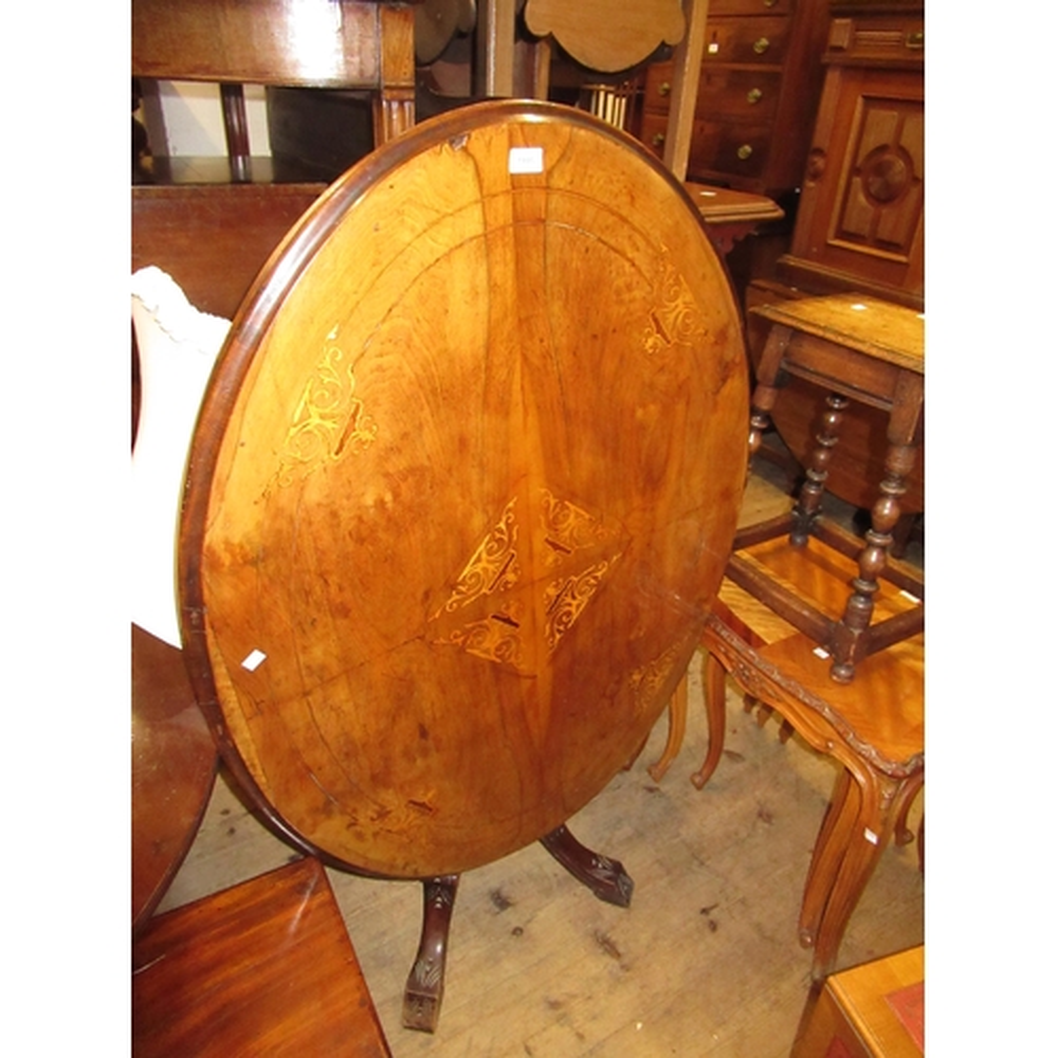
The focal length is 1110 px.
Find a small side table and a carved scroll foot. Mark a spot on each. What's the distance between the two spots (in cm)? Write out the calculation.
Small side table: at (864, 375), depth ≈ 157.3 cm
Carved scroll foot: at (430, 955), depth ≈ 167.9 cm
Offset across the image ≈ 106.1 cm
Depth offset = 167.9 - 157.3 = 10.6 cm
Distance = √(offset across the image² + depth offset²) = √(106.1² + 10.6²) = 106.6 cm
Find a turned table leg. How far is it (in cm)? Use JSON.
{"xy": [879, 527], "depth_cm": 156.7}
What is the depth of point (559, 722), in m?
1.52
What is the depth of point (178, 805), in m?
1.32
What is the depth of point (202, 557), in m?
1.10
